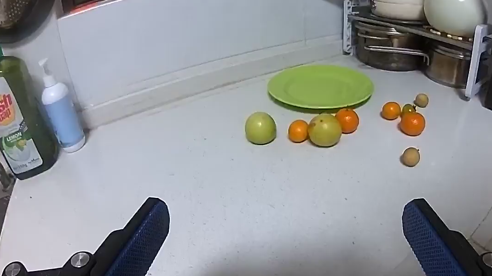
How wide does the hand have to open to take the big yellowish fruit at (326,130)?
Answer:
Looks like 5.0 cm.
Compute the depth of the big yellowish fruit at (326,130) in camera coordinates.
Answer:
Maybe 40.9 cm.
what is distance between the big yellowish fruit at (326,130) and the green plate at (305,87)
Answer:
Approximately 22.8 cm.
